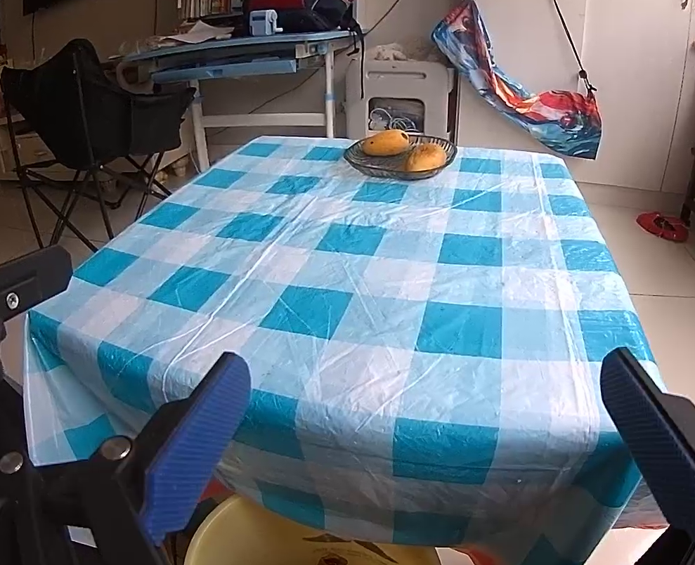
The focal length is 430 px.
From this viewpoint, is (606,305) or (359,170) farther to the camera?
(359,170)

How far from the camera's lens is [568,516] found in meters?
0.222

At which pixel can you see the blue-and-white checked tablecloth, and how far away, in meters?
(370, 285), 0.335 meters

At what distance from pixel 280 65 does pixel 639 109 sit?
119.0 cm

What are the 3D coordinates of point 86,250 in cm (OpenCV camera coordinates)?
(-89.6, -8.0, 127.8)

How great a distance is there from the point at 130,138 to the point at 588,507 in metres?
1.271

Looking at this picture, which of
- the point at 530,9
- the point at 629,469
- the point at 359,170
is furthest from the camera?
the point at 530,9

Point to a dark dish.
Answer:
(402, 159)

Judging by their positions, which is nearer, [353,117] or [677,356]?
[677,356]

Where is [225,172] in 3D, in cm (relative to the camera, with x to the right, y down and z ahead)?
(-17.1, -14.5, 56.2)

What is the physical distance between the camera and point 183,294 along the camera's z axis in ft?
1.101

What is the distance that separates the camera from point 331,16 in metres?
1.107

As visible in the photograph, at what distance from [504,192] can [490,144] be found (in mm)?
1009

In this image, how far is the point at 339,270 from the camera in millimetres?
358

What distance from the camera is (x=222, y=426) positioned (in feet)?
0.336

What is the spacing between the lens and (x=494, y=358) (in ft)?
0.836

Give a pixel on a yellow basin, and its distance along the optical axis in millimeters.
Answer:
(230, 559), 352 millimeters

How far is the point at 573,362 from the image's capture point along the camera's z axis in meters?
0.238

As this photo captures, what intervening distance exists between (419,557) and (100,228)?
5.012 feet

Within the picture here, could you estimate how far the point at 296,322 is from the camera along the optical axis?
0.990 ft
